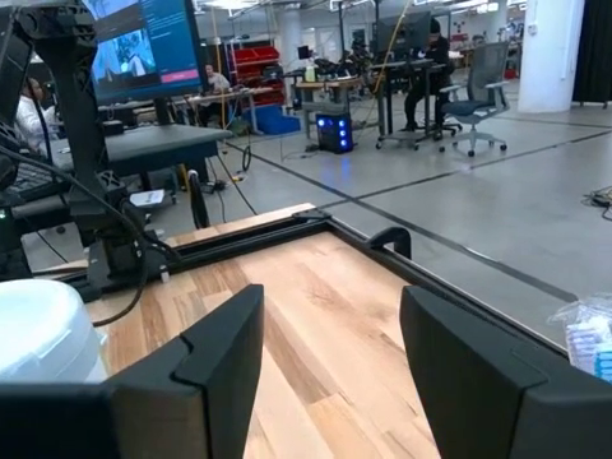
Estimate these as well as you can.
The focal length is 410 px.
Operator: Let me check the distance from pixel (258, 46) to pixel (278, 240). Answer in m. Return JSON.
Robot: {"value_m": 5.6}
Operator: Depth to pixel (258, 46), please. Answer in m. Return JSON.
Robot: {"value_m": 5.7}
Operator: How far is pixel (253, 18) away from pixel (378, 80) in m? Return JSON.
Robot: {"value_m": 2.1}
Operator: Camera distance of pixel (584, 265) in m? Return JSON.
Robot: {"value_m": 2.2}
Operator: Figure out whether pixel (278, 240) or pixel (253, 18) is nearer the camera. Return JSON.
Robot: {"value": "pixel (278, 240)"}
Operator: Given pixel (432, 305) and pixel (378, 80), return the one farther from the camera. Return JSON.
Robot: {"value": "pixel (378, 80)"}
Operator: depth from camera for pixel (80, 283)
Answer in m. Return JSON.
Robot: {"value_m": 0.7}
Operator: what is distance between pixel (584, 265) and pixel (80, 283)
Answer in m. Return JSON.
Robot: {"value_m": 2.4}
